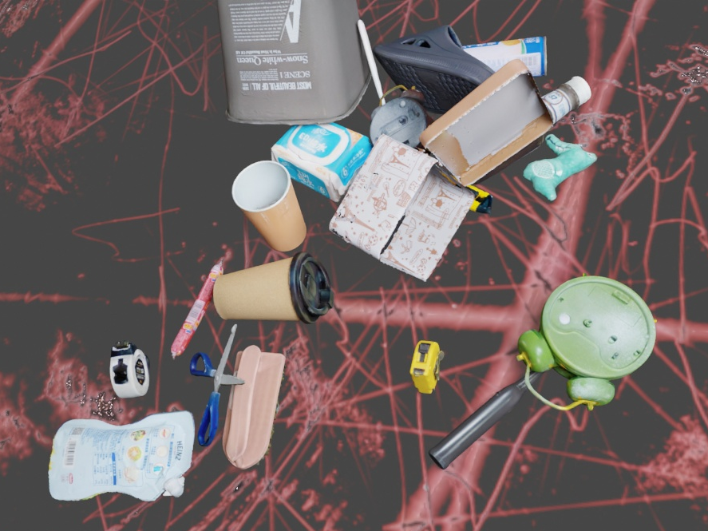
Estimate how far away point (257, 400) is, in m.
0.861
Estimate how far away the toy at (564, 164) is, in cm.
94.2
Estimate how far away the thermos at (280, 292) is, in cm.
95.3
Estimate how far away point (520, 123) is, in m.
0.948
